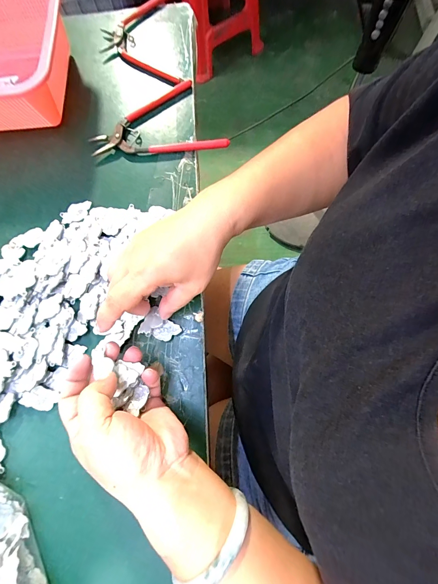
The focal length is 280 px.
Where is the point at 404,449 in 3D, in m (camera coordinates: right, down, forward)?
(0.086, 0.073, 0.129)

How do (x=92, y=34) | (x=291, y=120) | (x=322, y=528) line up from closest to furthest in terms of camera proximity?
(x=322, y=528)
(x=92, y=34)
(x=291, y=120)

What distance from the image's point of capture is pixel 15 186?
1.114 ft

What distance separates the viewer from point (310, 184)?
263mm

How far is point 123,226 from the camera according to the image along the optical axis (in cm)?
30.5

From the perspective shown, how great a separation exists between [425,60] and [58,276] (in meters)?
0.36

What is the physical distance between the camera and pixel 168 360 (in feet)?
0.91

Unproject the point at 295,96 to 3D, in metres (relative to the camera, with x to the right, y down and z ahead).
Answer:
(0.341, -0.869, 1.242)

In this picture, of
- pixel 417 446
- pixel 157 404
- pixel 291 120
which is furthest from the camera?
pixel 291 120

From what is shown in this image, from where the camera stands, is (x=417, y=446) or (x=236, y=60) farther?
(x=236, y=60)

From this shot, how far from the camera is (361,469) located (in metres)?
0.14

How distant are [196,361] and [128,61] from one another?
397 mm

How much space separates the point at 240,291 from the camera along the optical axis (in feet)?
1.44

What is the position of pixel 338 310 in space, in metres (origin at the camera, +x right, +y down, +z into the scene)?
(0.074, 0.011, 0.173)

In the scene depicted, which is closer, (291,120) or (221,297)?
(221,297)

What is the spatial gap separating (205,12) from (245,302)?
114.6 cm

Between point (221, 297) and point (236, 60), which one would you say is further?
point (236, 60)

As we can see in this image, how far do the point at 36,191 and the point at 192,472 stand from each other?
0.35 metres

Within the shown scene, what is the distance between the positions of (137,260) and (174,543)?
0.631ft

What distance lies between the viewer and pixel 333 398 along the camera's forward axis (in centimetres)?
16.6

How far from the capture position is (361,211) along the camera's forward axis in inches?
7.11

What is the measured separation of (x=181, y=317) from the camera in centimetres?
28.8

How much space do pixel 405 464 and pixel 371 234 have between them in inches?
4.70
